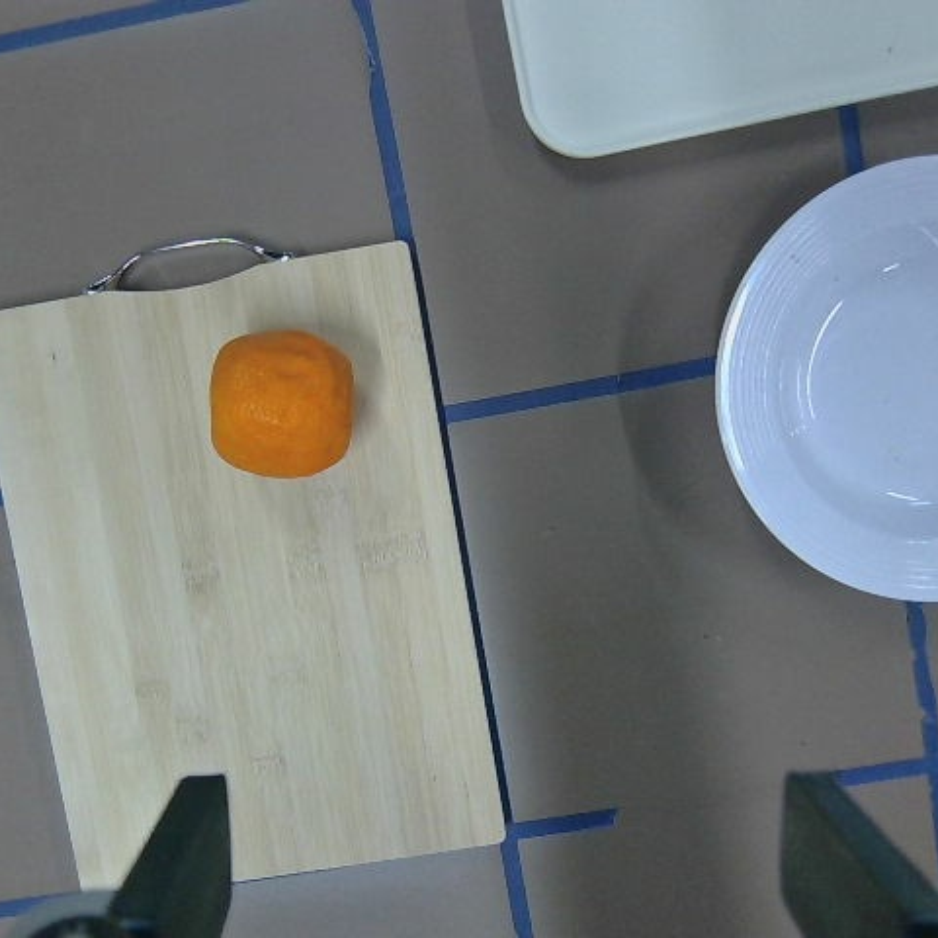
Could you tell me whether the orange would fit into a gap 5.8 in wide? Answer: yes
